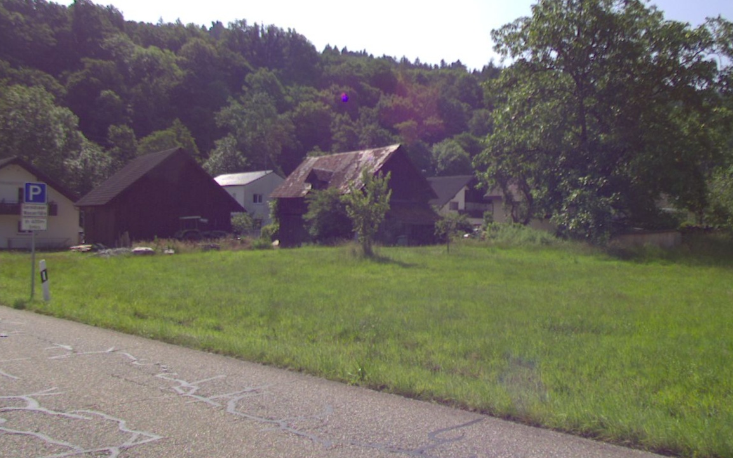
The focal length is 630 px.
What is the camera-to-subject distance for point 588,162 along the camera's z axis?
37.2 m

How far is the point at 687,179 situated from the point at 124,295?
2719 cm

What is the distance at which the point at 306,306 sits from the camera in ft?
50.1

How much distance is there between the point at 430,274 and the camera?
955 inches

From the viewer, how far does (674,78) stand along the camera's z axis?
34456 mm

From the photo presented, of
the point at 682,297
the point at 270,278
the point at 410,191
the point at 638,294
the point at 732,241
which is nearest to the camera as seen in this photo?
the point at 682,297

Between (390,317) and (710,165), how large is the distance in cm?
3494

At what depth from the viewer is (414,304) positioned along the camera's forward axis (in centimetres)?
1459

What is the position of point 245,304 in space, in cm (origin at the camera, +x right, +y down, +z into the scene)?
(-299, 182, 1592)

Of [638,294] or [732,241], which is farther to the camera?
[732,241]

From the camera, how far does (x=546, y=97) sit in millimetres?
38407

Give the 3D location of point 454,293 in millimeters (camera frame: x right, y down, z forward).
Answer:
(2543, 1787, 18120)

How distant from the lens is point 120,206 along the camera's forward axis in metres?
45.5

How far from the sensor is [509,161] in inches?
1716

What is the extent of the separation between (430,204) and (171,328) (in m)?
35.6

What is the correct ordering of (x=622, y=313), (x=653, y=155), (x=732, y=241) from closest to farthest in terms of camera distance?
(x=622, y=313) → (x=653, y=155) → (x=732, y=241)

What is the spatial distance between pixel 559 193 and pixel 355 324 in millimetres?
28082

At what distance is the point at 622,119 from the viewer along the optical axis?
3620 centimetres

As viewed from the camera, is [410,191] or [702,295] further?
[410,191]

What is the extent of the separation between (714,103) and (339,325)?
100 feet

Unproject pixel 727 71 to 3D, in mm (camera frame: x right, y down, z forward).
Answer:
(19537, -8281, 33250)

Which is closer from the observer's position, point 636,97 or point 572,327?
point 572,327

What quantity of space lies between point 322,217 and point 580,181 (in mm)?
17656
